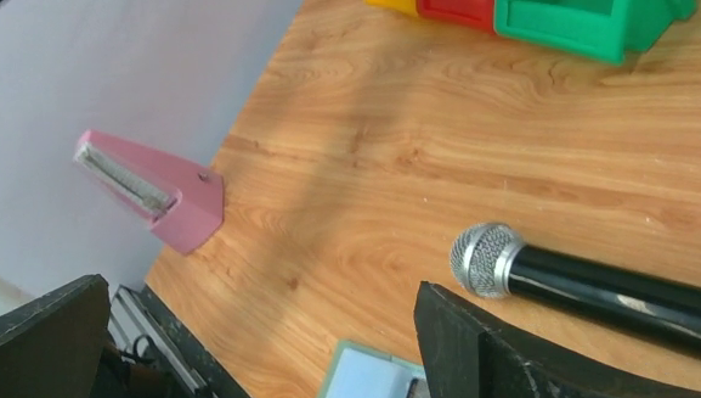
* **nearer the camera, the surface at (665, 317) or the surface at (605, 52):** The surface at (665, 317).
* **the surface at (140, 206) to the surface at (310, 0) straight line:** 43.1 cm.
* **dist the surface at (140, 331) to the surface at (314, 0):** 57.2 cm.
* **the surface at (140, 331) depth from viewpoint:** 70.2 cm.
